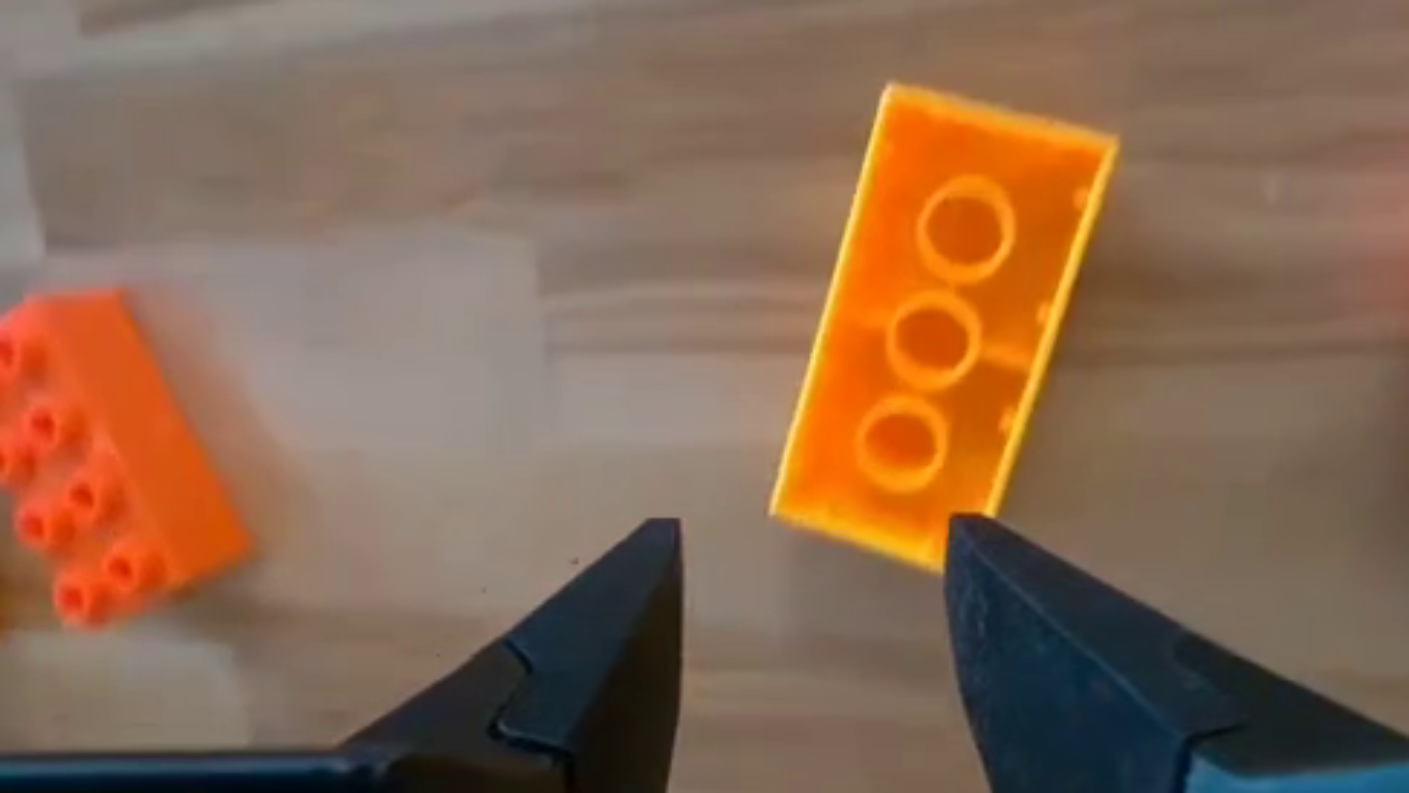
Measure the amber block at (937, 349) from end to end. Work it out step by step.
Actual size: about 6.5 cm
Opposite edges: (882, 551), (1003, 110)
Size in pixels = sqrt((1003 - 882)^2 + (551 - 110)^2) = 457 px
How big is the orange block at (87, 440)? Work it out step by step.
Actual size: about 6.4 cm
Opposite edges: (17, 308), (169, 594)
Size in pixels = sqrt((169 - 17)^2 + (594 - 308)^2) = 324 px
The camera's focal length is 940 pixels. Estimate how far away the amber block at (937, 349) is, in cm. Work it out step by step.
Depth = focal length * actual size / size in pixels = 940 * 6.5 / 457 = 13.4 cm
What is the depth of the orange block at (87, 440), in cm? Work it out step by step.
Depth = focal length * actual size / size in pixels = 940 * 6.4 / 324 = 18.6 cm
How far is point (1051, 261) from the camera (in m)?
0.130
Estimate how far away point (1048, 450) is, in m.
0.156
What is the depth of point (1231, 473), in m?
0.149
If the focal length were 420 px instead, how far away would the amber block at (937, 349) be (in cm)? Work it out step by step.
Depth = focal length * actual size / size in pixels = 420 * 6.5 / 457 = 6.0 cm
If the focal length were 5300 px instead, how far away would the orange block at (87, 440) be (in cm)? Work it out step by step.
Depth = focal length * actual size / size in pixels = 5300 * 6.4 / 324 = 104.7 cm
